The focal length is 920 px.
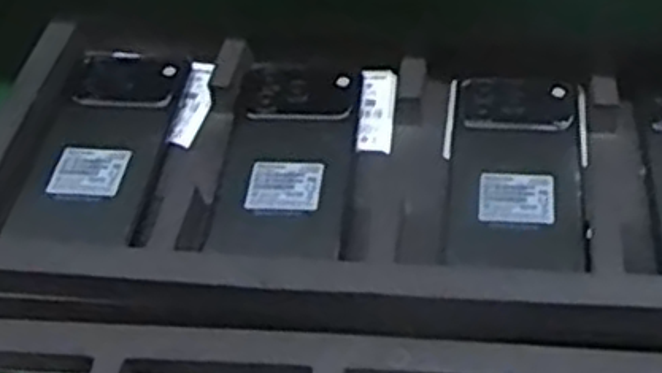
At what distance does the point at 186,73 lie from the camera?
603 mm

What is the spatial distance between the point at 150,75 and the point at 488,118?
217 millimetres

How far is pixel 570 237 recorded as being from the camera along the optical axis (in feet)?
1.566

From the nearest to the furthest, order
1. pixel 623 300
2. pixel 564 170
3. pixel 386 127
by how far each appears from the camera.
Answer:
pixel 623 300
pixel 564 170
pixel 386 127

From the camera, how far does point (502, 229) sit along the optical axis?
1.603ft

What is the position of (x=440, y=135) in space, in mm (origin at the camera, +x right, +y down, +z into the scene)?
(66, -31, 556)

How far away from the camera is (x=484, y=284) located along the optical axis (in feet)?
1.502

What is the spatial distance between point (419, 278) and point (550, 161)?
4.54 inches

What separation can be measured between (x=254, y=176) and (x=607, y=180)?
0.200m

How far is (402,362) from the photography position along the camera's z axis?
0.472 m

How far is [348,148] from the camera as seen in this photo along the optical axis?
54.6 cm

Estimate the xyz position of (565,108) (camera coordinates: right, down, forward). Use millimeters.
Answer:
(142, -47, 550)

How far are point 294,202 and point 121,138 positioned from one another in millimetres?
121

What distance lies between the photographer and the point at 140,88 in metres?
0.595

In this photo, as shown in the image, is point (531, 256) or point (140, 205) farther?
point (140, 205)

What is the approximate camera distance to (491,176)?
0.514m

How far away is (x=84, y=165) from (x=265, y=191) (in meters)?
0.110

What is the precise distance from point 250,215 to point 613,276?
19.7cm

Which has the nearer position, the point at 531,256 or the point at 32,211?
the point at 531,256

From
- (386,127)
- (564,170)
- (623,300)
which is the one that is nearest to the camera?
(623,300)

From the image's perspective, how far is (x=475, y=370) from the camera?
46.8 centimetres

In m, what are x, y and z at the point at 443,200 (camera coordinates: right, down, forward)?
(0.063, 0.008, 0.510)

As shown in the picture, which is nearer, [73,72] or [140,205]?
[140,205]
